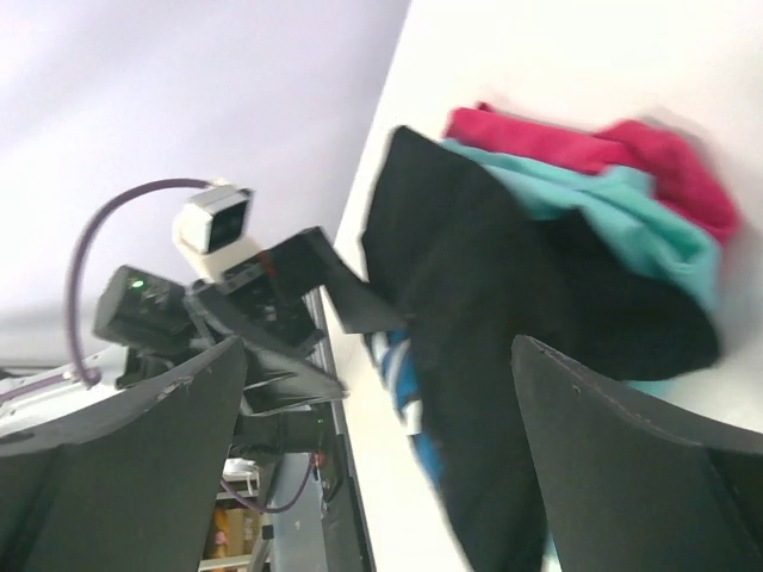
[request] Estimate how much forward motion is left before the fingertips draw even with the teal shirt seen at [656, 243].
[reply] Close to 6.0 cm.
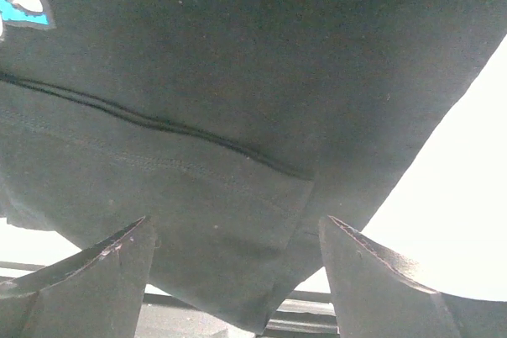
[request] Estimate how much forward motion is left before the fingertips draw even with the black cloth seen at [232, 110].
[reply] Close to 4.0 cm.
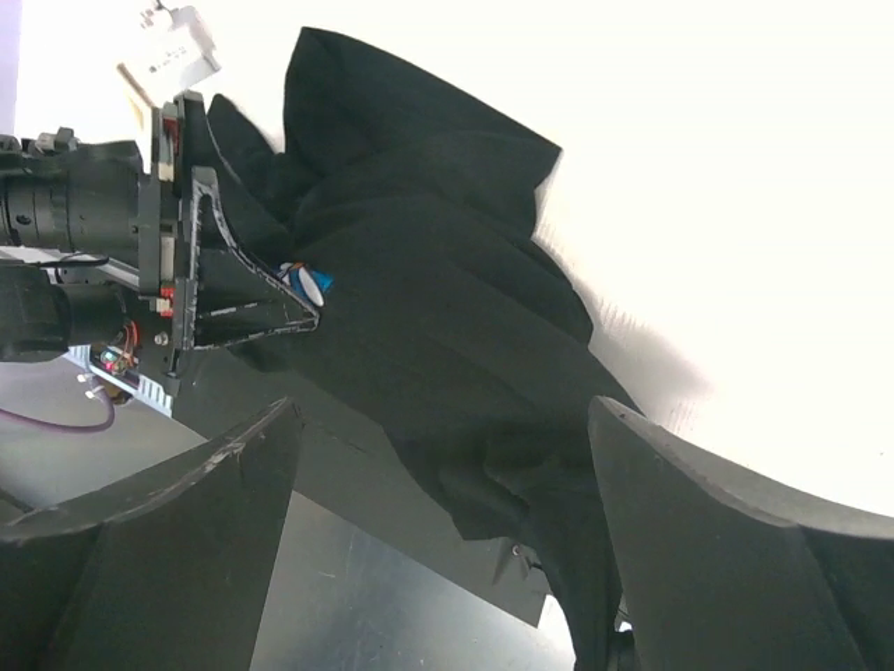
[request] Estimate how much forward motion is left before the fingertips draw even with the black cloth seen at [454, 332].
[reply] Close to 15.8 cm.
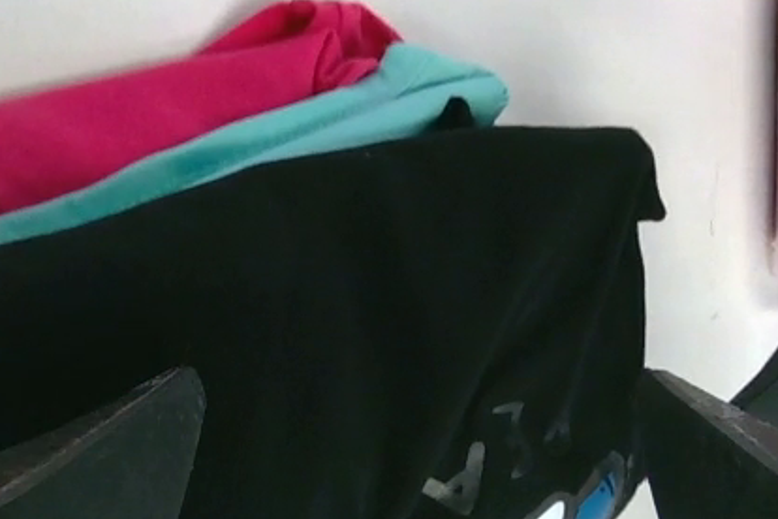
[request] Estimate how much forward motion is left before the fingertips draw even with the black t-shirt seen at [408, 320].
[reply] Close to 4.3 cm.
